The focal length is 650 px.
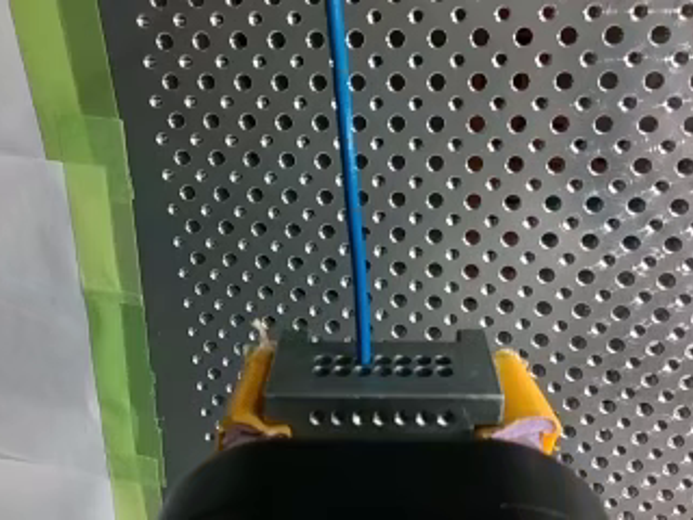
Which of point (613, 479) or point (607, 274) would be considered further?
point (613, 479)

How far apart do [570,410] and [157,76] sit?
29.7cm

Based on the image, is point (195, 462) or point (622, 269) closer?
point (622, 269)

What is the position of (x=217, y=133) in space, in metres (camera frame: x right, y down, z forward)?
(-0.069, -0.068, 0.357)

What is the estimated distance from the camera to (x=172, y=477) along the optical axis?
18.29 inches

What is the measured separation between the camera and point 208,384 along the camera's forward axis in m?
0.425

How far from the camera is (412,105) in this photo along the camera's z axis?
0.331 meters

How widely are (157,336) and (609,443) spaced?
28.5 centimetres

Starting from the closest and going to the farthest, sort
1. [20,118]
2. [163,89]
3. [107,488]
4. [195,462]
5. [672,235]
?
[672,235]
[163,89]
[20,118]
[195,462]
[107,488]

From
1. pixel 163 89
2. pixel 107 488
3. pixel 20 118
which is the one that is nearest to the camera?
pixel 163 89

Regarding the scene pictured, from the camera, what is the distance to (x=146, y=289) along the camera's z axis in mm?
407

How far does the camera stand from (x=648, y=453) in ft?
1.234

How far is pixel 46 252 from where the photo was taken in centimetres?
41.4

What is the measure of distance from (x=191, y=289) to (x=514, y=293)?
0.191 m

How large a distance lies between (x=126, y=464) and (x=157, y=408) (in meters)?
0.060

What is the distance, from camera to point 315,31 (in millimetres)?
326

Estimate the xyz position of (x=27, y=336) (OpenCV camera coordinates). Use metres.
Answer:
(-0.214, 0.052, 0.448)

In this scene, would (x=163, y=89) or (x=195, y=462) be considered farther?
(x=195, y=462)

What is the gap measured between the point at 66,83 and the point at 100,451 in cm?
25.7

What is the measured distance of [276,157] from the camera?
0.355m

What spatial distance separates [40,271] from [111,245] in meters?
0.059

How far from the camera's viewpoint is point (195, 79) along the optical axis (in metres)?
0.348

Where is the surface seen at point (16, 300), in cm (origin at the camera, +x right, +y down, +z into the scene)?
(-21.6, 2.6, 43.8)
